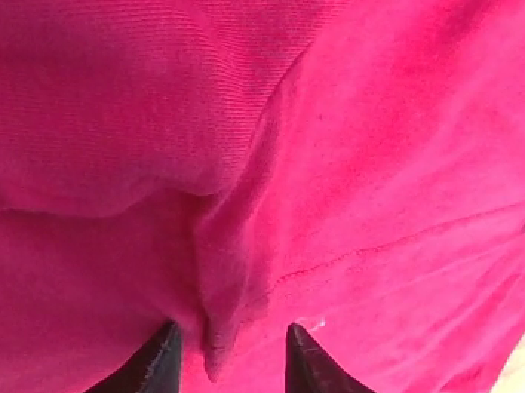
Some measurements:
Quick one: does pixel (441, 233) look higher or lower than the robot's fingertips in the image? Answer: Higher.
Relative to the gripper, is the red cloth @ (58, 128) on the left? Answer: Yes.
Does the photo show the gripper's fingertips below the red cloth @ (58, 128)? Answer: Yes.
